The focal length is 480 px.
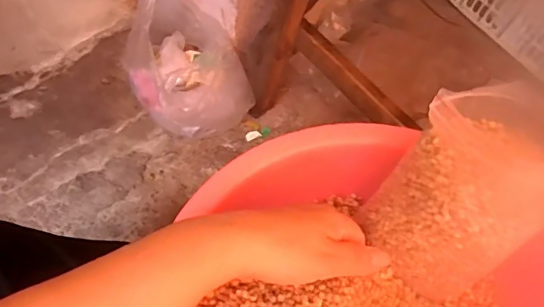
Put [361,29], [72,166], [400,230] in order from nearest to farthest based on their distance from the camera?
[400,230], [72,166], [361,29]

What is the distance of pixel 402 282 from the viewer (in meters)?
0.380

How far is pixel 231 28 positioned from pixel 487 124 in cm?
58.4

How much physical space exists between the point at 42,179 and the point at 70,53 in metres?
0.279

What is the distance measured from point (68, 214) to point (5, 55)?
0.371m

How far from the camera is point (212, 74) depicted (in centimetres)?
81.0

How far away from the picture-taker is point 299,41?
0.815 metres

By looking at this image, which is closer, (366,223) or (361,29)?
(366,223)

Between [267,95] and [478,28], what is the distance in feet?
1.916

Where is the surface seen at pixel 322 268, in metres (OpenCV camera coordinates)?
(0.032, 0.074, 0.315)

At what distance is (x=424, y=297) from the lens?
15.23 inches

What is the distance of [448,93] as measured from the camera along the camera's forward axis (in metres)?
0.311

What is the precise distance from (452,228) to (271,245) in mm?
117

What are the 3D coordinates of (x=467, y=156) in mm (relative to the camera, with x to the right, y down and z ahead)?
(125, 2, 323)

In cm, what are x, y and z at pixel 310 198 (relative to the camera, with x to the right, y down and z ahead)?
(3.2, 3.8, 41.9)

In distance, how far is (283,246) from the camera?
30.1 centimetres

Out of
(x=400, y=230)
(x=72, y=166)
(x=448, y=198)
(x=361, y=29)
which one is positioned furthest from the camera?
(x=361, y=29)

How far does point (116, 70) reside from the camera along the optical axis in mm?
993

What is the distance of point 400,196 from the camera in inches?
13.67

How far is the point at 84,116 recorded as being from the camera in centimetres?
89.5

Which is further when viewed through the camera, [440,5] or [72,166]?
[440,5]

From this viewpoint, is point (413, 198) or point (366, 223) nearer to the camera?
point (413, 198)

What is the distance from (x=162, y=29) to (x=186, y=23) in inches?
2.36
